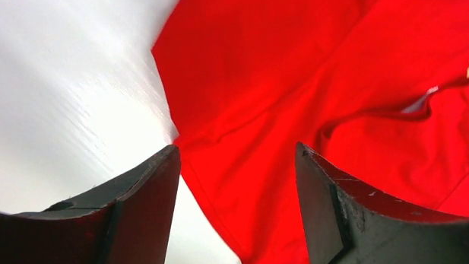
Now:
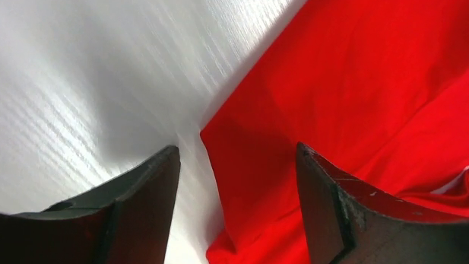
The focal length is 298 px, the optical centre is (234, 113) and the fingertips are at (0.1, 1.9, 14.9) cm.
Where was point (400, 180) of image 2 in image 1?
[351, 102]
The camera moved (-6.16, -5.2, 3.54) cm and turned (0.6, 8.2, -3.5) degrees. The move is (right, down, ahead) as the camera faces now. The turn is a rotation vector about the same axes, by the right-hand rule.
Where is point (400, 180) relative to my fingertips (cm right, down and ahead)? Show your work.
In image 1: (351, 102)
Lens distortion: small
Without the rotation = (351, 102) rotated by (-0.6, -8.2, 3.5) degrees = (304, 111)
Shift in x = 304 − 400 = -96 px
Pixels from centre = 304 − 234 = 70 px
Depth = (focal length × move right − pixels from centre × move ahead) ÷ shift = (298 × (-6.16) − 70 × 3.54) ÷ (-96) = (-1835.68 − 247.8) ÷ (-96) = -2083.48 ÷ (-96) = 21.7 cm
Right of the camera ≈ 12.2 cm
Down from the camera ≈ 4.9 cm
Offset = (right, down, depth) − fingertips = (12.2, 4.9, 21.7) − (0.1, 1.9, 14.9) = (12.1, 3.0, 6.8) cm
Between the fingers? no
